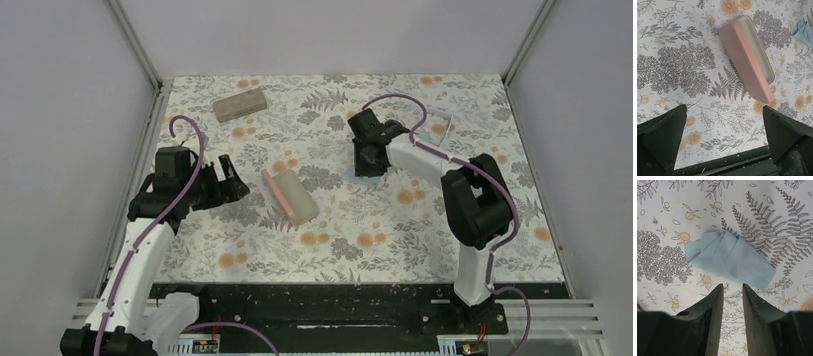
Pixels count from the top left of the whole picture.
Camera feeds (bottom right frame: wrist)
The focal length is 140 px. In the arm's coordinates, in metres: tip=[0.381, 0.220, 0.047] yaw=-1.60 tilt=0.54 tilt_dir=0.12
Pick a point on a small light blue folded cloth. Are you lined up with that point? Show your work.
Small light blue folded cloth: at (728, 258)
Spot straight below the gripper: (734, 275)
Gap right in the image ≈ -0.008 m
Gap up in the image ≈ 0.022 m
Image right, in the arm's axes = (cos(yaw), sin(yaw)) = (cos(-1.60), sin(-1.60)) = (-0.029, -1.000)
Image up, in the arm's axes = (-sin(yaw), cos(yaw)) = (1.000, -0.029)
Move = gap right × image right + gap up × image up = -0.008 × (-0.029, -1.000) + 0.022 × (1.000, -0.029) = (0.022, 0.007) m
New position = tip + move = (0.381, 0.220) + (0.022, 0.007) = (0.403, 0.227) m
Length of the move = √(0.022² + 0.007²) = 0.023 m
Lined up (within 0.02 m)? 0.023 ≥ 0.02, so no
